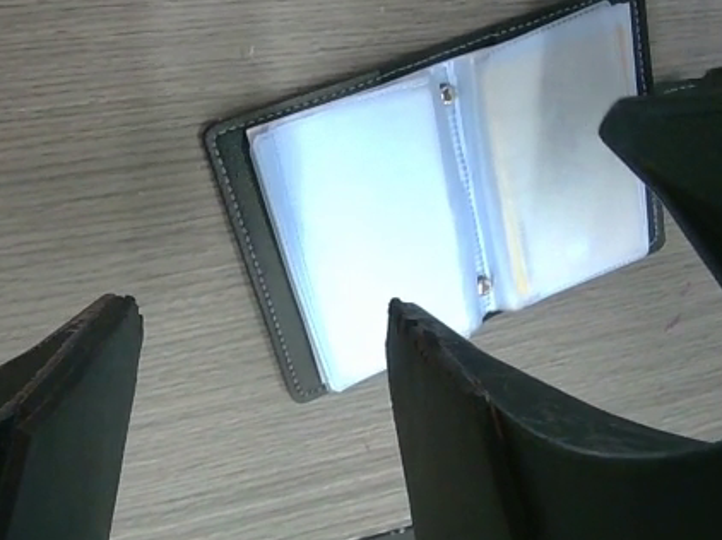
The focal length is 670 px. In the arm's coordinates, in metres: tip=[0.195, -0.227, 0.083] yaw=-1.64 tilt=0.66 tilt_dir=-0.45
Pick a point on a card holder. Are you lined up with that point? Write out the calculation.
Card holder: at (447, 180)
Where the gripper would land, going straight down: (201, 237)
Error right in the image ≈ 0.081 m
Error up in the image ≈ 0.016 m
Image right, in the arm's axes = (cos(yaw), sin(yaw)) = (cos(-1.64), sin(-1.64)) = (-0.069, -0.998)
Image up, in the arm's axes = (-sin(yaw), cos(yaw)) = (0.998, -0.069)
Move = error right * image right + error up * image up = 0.081 * (-0.069, -0.998) + 0.016 * (0.998, -0.069) = (0.010, -0.082) m
New position = tip + move = (0.195, -0.227) + (0.010, -0.082) = (0.205, -0.309) m
Distance to move = sqrt(0.010^2 + (-0.082)^2) = 0.083 m
Lined up (within 0.02 m)? 0.083 >= 0.02, so no
